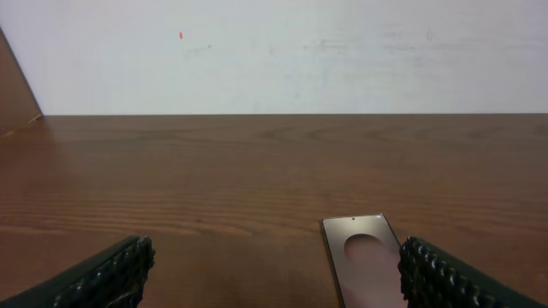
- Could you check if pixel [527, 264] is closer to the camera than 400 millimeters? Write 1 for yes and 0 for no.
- 1
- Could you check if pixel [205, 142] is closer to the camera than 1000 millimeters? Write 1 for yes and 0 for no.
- 1
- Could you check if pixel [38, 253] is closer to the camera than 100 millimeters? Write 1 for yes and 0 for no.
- 0
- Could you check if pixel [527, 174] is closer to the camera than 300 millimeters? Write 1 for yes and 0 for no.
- 0
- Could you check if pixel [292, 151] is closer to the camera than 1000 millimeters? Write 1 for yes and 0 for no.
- 1
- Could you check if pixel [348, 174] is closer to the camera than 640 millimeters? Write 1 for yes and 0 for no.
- 1
